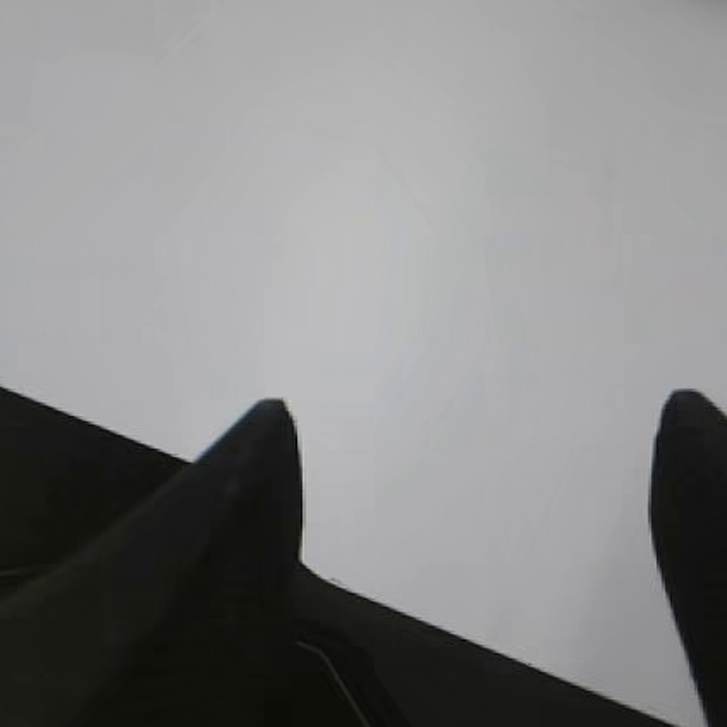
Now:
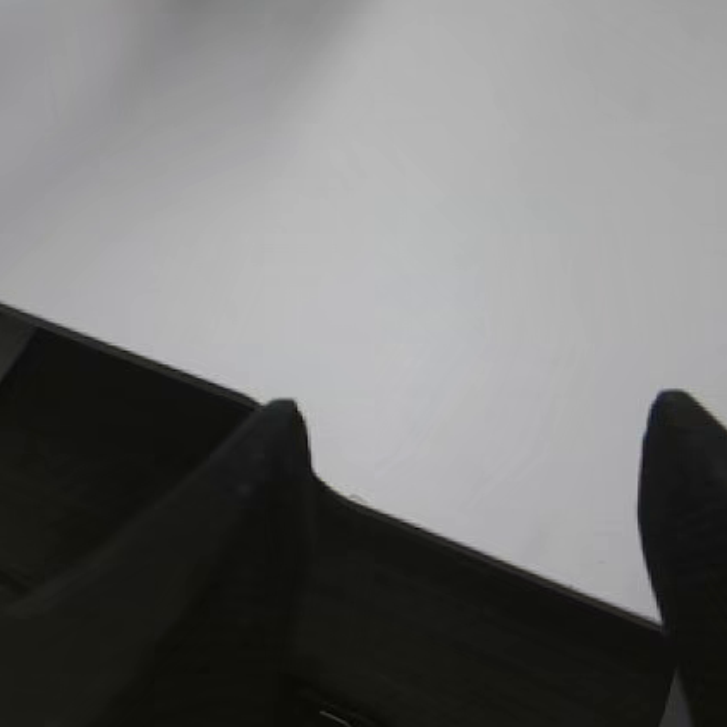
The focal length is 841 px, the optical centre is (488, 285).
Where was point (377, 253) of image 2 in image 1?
[353, 334]
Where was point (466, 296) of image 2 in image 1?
[438, 381]
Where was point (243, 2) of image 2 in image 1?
[211, 46]
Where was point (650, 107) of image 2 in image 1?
[617, 180]
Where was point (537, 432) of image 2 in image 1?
[501, 519]
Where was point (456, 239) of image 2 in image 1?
[428, 321]
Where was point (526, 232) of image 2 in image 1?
[495, 315]
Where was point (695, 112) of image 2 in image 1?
[659, 187]
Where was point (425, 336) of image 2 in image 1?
[399, 422]
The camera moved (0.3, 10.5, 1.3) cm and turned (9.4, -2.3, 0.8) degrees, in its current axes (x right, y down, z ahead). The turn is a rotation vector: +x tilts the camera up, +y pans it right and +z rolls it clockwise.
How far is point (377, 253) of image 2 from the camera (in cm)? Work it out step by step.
Match in image 1: (353, 334)
Lens distortion: small
Without the rotation = (353, 334) rotated by (-9.4, 2.3, -0.8) degrees = (386, 476)
Parallax in y = 476 - 253 = 223 px
Pixels from centre = 476 - 285 = 191 px
Depth = (focal length * move down - pixels from centre * move ahead) / parallax = (841 * 10.5 - 191 * 1.3) / 223 = (8830.5 - 248.3) / 223 = 8582.2 / 223 = 38.5 cm
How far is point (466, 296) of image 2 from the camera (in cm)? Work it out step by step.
Match in image 1: (438, 381)
Lens distortion: small
Without the rotation = (438, 381) rotated by (-9.4, 2.3, -0.8) degrees = (473, 525)
Parallax in y = 525 - 296 = 229 px
Pixels from centre = 525 - 285 = 240 px
Depth = (focal length * move down - pixels from centre * move ahead) / parallax = (841 * 10.5 - 240 * 1.3) / 229 = (8830.5 - 312) / 229 = 8518.5 / 229 = 37.2 cm
